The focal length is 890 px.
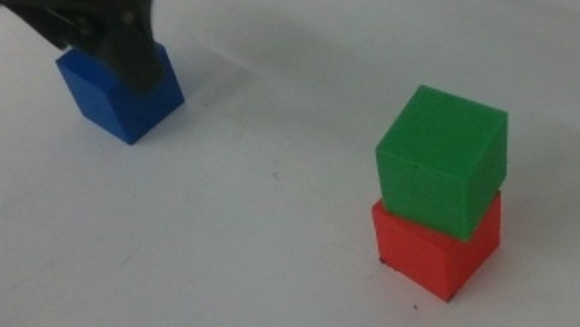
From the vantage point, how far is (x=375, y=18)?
0.633m

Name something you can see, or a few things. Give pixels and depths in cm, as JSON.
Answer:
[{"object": "blue cube", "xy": [121, 90], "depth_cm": 57.0}]

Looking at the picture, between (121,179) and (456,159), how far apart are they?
244mm

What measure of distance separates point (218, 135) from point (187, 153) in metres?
0.023

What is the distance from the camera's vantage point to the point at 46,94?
0.636 meters

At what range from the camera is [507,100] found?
56.9 centimetres

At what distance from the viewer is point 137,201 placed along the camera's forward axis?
1.855 feet

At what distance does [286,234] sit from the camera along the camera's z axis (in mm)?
531

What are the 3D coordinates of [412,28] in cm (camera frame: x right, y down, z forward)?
(8.5, -9.4, 62.1)

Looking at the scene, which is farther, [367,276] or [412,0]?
[412,0]

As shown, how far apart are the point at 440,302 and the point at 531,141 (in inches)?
4.99

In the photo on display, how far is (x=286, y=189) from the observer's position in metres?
0.552

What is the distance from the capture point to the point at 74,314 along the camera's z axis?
0.522m

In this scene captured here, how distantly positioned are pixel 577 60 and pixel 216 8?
26.0cm

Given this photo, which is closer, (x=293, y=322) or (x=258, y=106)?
(x=293, y=322)

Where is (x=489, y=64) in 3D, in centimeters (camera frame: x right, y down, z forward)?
(13.3, -6.6, 59.0)

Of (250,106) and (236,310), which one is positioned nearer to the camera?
(236,310)

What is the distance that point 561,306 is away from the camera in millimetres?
473
